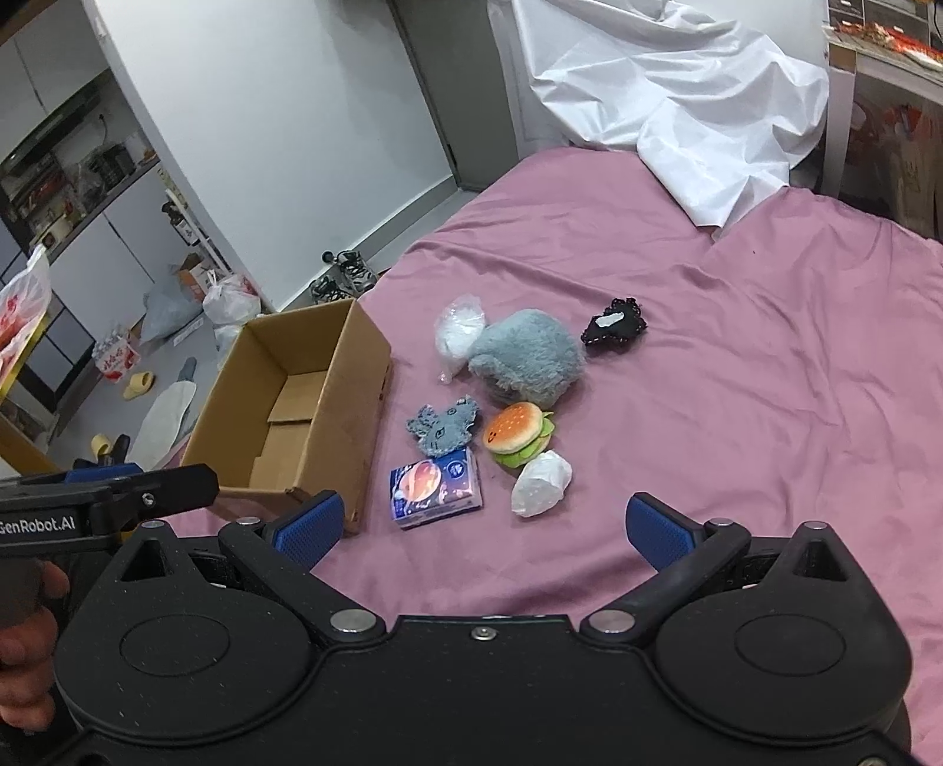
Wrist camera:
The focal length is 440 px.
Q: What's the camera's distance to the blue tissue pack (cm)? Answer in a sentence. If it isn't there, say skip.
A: The distance between the lens and the blue tissue pack is 32.9 cm.
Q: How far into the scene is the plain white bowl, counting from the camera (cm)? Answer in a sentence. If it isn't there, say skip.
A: skip
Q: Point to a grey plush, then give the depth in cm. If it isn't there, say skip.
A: <527, 357>, 32.0 cm
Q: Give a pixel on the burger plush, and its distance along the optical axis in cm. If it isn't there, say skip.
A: <518, 435>, 31.4 cm
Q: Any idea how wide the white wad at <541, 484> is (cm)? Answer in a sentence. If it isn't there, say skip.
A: The white wad at <541, 484> has a width of 3.3 cm.
